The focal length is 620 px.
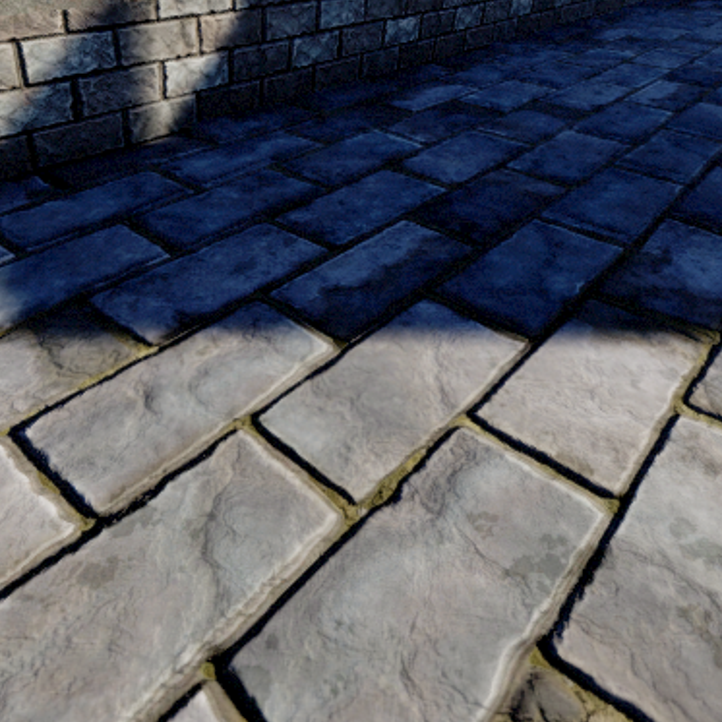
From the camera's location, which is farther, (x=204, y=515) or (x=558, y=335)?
(x=558, y=335)

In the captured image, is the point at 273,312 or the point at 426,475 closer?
the point at 426,475

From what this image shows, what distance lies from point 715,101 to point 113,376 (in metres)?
3.41

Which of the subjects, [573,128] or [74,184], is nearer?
[74,184]

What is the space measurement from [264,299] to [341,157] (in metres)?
1.02

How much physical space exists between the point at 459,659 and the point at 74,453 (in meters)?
0.67

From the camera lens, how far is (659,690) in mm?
931

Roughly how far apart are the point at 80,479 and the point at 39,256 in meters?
0.80

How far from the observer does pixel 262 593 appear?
95cm

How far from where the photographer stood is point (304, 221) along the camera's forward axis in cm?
184

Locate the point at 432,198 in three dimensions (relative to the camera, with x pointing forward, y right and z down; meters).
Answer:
(2.11, 0.24, -0.56)

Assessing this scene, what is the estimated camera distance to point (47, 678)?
2.60ft

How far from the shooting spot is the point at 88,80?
1.95m

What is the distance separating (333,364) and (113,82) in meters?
1.49

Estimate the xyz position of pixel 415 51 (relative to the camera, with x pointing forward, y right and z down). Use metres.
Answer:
(3.50, 0.32, -1.83)

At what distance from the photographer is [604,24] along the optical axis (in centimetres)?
520

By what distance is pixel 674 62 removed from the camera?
4033 millimetres

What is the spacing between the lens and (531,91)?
3221mm

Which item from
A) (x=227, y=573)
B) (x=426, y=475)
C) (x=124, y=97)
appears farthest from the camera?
(x=124, y=97)

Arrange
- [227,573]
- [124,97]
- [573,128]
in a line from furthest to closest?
1. [573,128]
2. [124,97]
3. [227,573]

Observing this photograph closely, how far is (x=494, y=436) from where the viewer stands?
1.23 m

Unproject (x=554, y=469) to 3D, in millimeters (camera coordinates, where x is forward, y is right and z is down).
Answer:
(1178, 320, 174)

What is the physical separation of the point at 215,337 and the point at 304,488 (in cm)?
45
